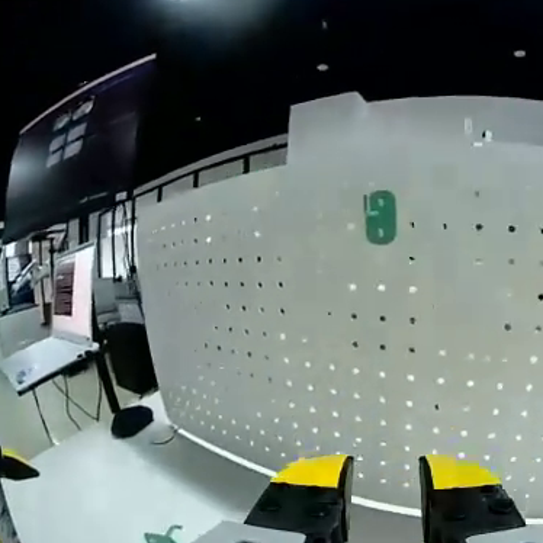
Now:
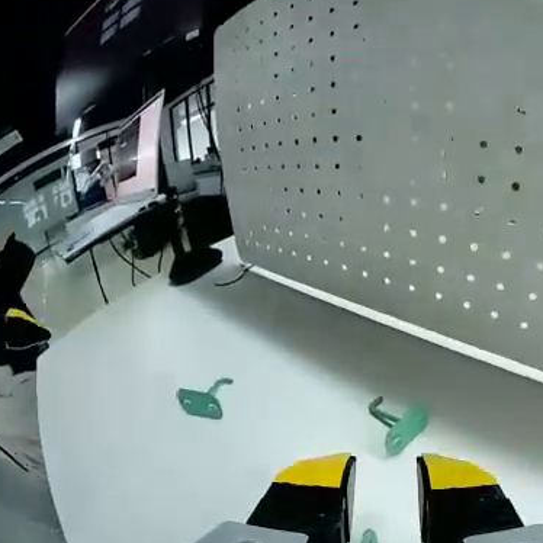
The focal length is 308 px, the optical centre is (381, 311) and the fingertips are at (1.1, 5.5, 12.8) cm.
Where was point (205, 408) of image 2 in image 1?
out of view
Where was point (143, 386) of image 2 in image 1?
[109, 526]
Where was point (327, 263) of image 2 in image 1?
[249, 428]
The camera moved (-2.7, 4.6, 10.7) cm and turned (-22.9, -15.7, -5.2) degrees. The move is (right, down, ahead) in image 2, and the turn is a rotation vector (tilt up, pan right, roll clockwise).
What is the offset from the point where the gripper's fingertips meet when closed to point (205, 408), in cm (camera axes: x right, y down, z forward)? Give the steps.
Match in image 1: out of view, so can't triangulate
Depth by eye ≈ 20.5 cm
Right of the camera ≈ -13.8 cm
Down from the camera ≈ 7.6 cm
From the fingertips = (right, down, depth) - fingertips = (-13.8, 7.6, 20.5) - (1.1, 5.5, 12.8) = (-14.9, 2.1, 7.7) cm
Between the fingers? no
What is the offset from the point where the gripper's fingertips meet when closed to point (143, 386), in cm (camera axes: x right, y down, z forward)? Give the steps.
Match in image 1: (109, 526)
Lens distortion: too large to triangulate
Depth by eye ≈ 23.0 cm
Right of the camera ≈ -23.6 cm
Down from the camera ≈ 7.5 cm
From the fingertips = (right, down, depth) - fingertips = (-23.6, 7.5, 23.0) - (1.1, 5.5, 12.8) = (-24.7, 2.0, 10.2) cm
Between the fingers? no
